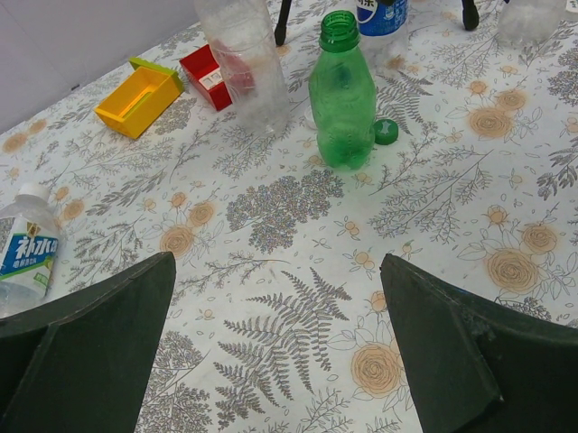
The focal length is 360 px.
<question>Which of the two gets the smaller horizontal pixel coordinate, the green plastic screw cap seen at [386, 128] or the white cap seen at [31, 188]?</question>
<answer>The white cap.</answer>
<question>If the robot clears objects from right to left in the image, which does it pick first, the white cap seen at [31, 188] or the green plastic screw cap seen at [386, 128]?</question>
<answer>The green plastic screw cap.</answer>
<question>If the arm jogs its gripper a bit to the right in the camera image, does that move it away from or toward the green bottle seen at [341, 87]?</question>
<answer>Toward.</answer>
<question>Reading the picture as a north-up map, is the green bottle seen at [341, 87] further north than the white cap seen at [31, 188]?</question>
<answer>Yes.</answer>
